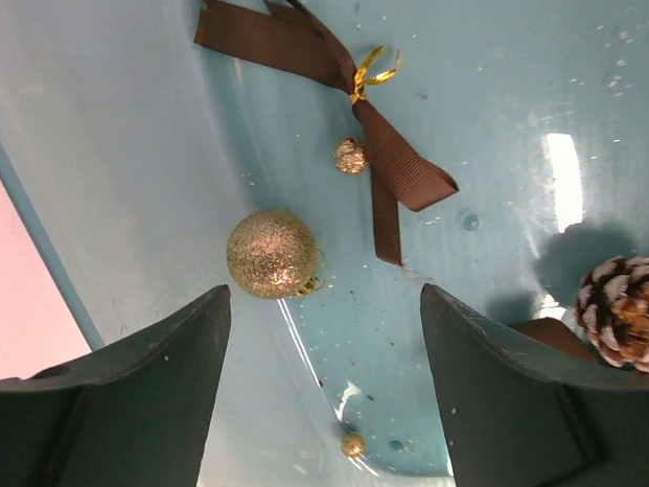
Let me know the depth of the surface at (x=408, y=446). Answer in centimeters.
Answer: 22.6 cm
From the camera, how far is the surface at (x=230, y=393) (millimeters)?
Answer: 228 mm
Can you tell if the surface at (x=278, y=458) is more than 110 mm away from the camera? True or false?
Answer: true
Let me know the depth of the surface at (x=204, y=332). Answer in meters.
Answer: 0.117 m
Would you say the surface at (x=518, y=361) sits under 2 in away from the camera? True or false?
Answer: false
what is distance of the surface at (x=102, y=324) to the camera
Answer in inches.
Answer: 8.8 in
